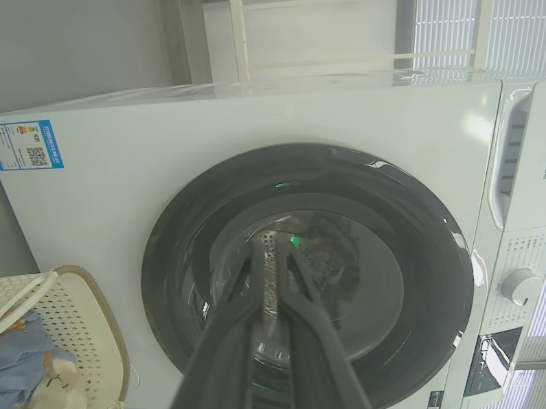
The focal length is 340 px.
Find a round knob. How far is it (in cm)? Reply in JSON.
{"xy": [520, 287], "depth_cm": 47.8}
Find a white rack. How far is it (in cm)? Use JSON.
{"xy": [484, 14], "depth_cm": 93.1}
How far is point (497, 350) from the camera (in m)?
0.546
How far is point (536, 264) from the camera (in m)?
0.478
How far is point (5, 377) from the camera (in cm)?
39.9
